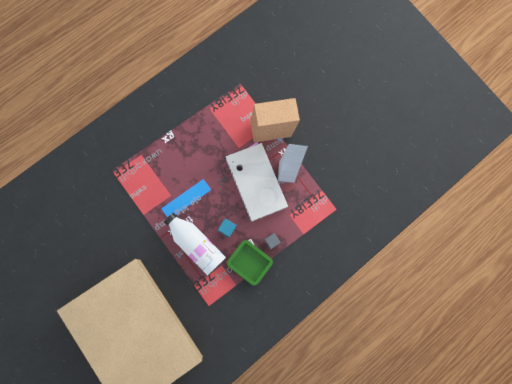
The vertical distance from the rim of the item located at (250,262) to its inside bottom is 1.4cm.
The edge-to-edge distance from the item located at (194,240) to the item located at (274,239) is 9.8cm.
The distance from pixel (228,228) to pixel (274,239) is 10.8cm.
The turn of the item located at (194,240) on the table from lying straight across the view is 45 degrees.
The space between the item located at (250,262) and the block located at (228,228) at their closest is 2.9cm.
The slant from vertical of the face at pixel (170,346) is 90 degrees.
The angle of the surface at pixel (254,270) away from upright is 90 degrees.
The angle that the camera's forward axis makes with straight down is 11 degrees.
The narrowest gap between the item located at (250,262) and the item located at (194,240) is 0.8cm.
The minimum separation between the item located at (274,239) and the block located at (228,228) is 7.2cm.
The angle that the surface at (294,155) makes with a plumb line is 17 degrees.
